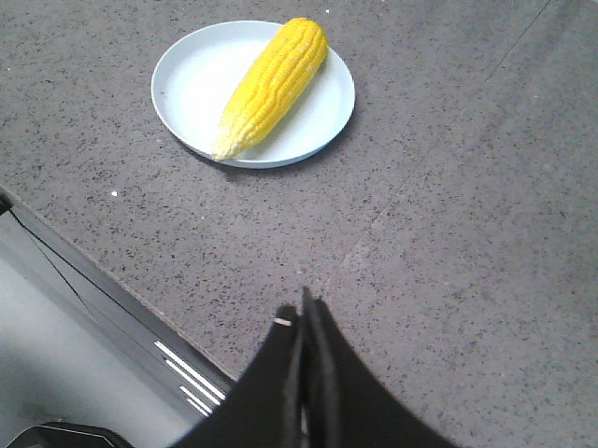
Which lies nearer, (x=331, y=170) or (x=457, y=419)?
(x=457, y=419)

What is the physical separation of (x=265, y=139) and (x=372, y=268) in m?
0.149

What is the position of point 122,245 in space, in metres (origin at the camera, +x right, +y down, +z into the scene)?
(-0.129, 0.024, 0.344)

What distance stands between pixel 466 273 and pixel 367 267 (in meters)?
0.078

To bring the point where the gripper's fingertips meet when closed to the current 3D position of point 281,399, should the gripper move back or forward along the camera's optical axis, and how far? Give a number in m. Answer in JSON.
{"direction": "back", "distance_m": 0.043}

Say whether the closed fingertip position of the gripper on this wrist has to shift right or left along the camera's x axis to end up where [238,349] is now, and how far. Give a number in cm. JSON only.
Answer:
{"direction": "left", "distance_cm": 4.2}

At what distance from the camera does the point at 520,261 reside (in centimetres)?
36.8

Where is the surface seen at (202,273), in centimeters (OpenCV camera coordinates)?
(-6.9, 4.5, 33.8)

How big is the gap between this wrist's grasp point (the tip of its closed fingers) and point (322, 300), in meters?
0.221

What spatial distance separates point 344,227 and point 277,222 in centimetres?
5.4

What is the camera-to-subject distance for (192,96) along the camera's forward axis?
1.421 ft

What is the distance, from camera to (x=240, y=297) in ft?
1.085

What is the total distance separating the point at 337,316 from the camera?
0.329m

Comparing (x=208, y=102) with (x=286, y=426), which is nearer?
(x=286, y=426)

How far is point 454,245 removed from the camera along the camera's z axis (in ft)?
1.219

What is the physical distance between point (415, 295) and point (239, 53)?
0.298m

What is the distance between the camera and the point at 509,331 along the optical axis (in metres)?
0.335

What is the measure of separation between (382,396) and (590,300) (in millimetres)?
355

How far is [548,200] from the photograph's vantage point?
1.331 ft

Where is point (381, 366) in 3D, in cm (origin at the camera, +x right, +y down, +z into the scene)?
(5.8, 10.4, 31.3)

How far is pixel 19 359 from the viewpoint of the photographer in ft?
3.443

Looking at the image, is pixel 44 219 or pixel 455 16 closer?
pixel 44 219

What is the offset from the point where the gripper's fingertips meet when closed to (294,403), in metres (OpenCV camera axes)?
(-0.003, -0.002, -0.044)

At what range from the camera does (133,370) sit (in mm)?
1057

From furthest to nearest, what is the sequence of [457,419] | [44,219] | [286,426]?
[44,219]
[457,419]
[286,426]

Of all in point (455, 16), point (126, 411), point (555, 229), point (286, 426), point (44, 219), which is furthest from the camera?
point (126, 411)

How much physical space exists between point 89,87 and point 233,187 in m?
0.174
